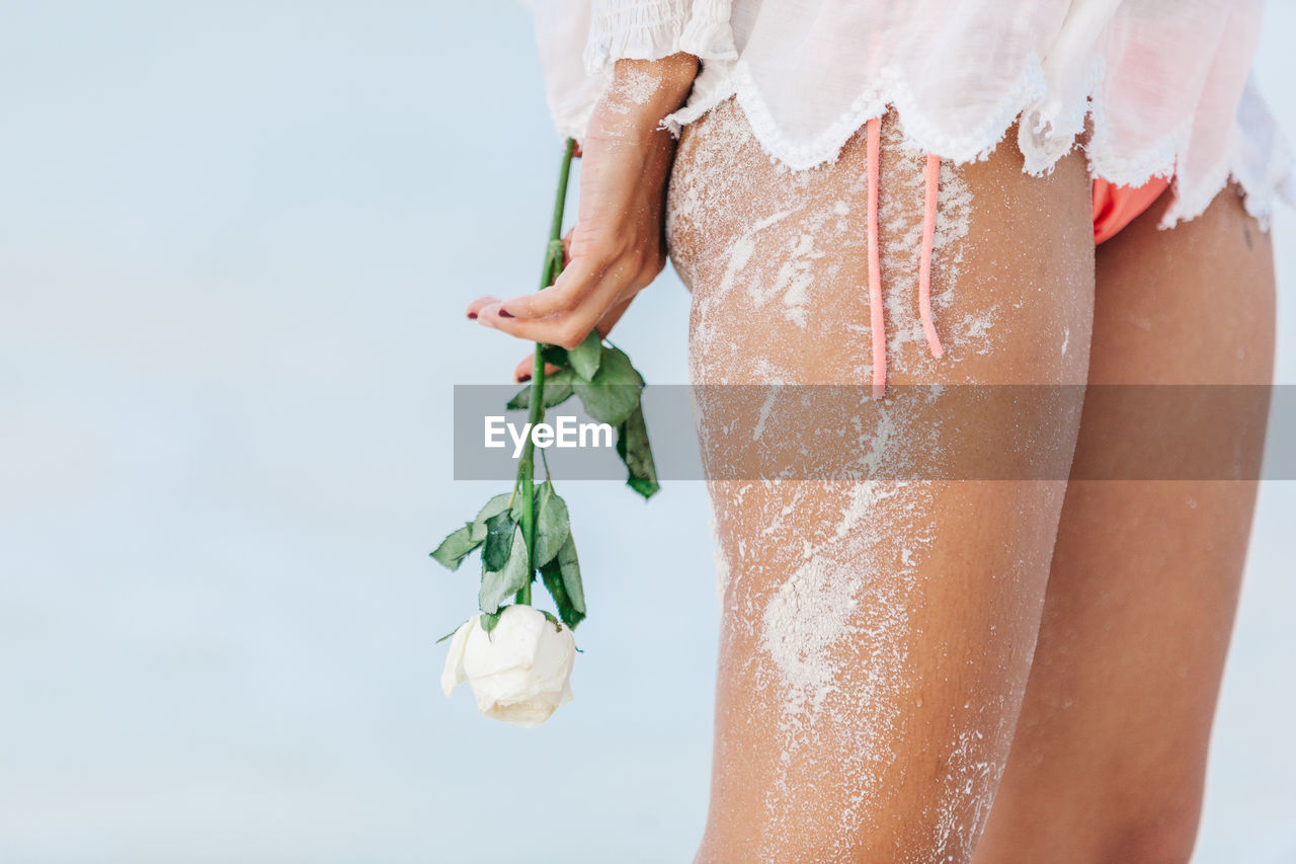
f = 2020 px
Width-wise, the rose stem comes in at 6 mm.
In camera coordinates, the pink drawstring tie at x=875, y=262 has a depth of 899 mm.
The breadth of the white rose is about 64 mm.
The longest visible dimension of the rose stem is 254 mm.
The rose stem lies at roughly 1128 mm from the camera.
